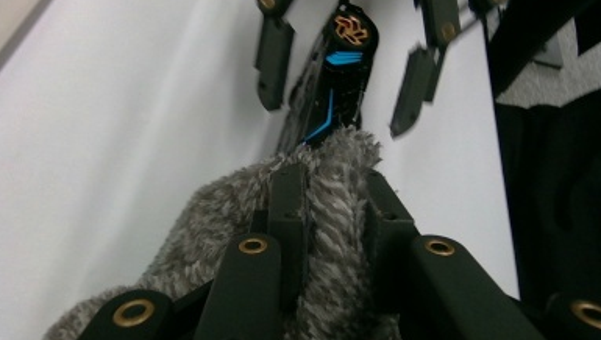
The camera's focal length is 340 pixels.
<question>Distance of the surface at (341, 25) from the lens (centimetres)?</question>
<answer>14.7 centimetres</answer>
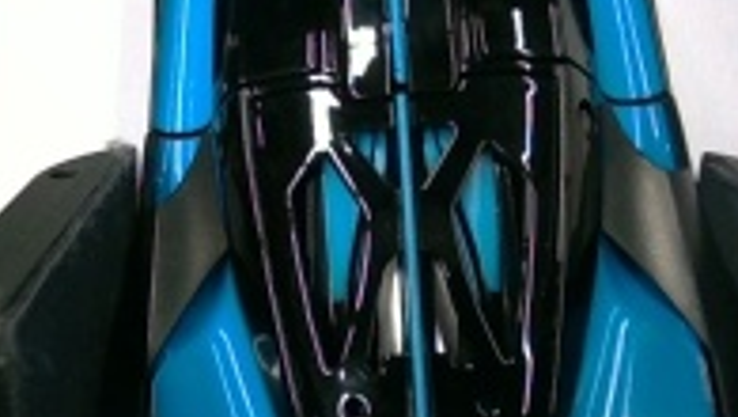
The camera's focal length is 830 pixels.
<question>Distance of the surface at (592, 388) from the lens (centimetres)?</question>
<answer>7.6 centimetres</answer>
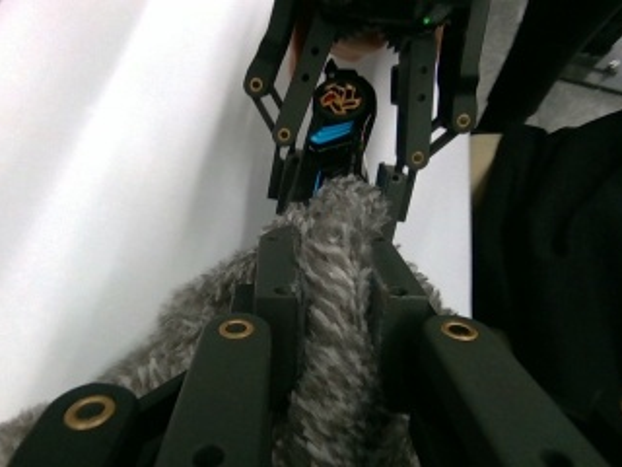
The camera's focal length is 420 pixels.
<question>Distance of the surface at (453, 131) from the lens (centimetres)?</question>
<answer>17.4 centimetres</answer>
